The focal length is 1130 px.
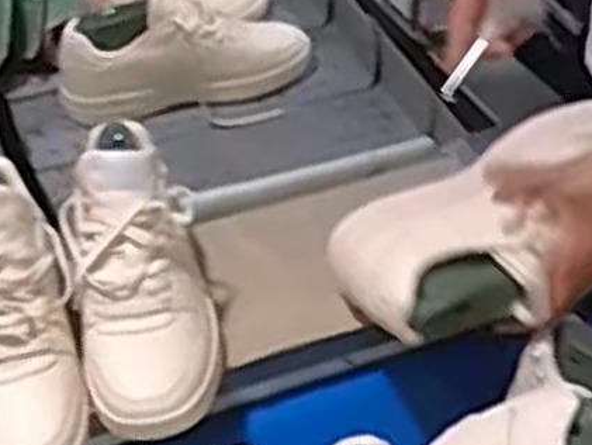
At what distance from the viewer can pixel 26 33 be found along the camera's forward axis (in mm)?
1184

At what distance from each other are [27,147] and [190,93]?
178 mm

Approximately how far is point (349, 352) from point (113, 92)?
0.42m

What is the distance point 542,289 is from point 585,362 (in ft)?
0.21

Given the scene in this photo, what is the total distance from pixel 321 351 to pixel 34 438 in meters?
0.24

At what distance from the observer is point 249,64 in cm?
117.5

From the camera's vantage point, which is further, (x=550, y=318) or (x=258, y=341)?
(x=258, y=341)

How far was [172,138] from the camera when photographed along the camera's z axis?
118.9 centimetres

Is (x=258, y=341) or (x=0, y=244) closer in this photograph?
(x=0, y=244)

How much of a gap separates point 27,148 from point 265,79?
260 mm

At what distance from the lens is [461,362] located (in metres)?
0.93

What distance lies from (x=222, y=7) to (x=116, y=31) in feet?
0.48

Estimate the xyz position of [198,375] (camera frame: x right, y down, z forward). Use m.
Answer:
(-0.070, 0.108, 0.804)

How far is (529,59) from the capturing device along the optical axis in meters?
1.08

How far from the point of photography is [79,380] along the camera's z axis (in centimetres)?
77.9

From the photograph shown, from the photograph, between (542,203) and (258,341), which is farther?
(258,341)

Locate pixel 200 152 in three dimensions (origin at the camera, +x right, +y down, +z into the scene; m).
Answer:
(-0.104, -0.075, 1.209)

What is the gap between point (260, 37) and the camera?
1165mm

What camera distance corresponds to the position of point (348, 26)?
1.25m

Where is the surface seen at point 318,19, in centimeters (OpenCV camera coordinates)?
(2.6, -23.7, 131.0)

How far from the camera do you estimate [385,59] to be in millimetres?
1219
